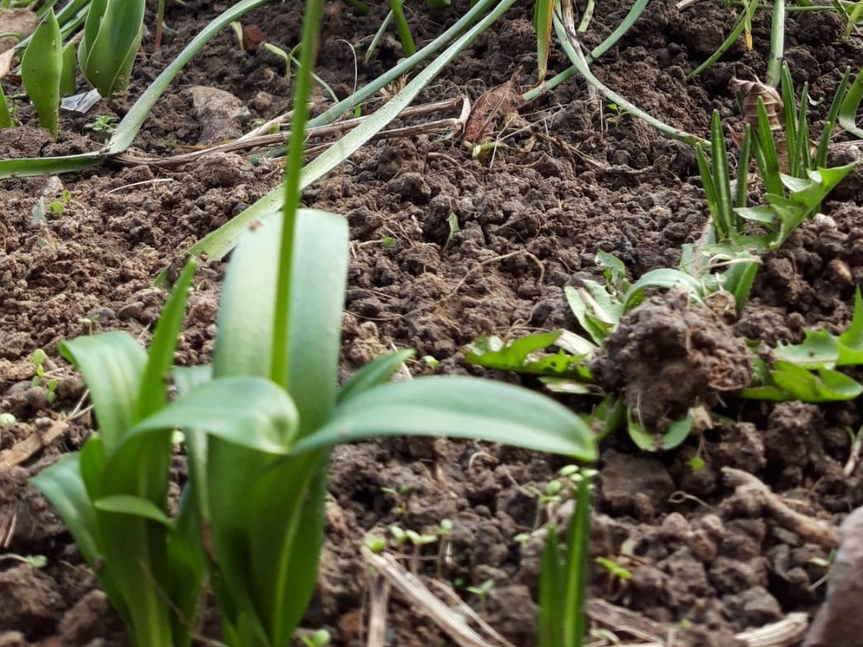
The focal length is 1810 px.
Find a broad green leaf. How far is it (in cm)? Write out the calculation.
Position in the image: (456, 416)
Edge pixels: (298, 441), (588, 429)
Span in the image = sqrt((588 - 298)^2 + (441 - 429)^2) = 290 px
Real span: about 5.1 cm
Distance = focal length * real span / span in the image = 1810 * 5.1 / 290 = 31.8 cm
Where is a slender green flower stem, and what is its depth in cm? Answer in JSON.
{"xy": [315, 25], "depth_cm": 31.3}
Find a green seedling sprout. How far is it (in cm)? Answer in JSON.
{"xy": [112, 28], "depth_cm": 59.8}
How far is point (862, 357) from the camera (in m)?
0.424
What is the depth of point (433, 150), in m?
0.580
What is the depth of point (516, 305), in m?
0.480
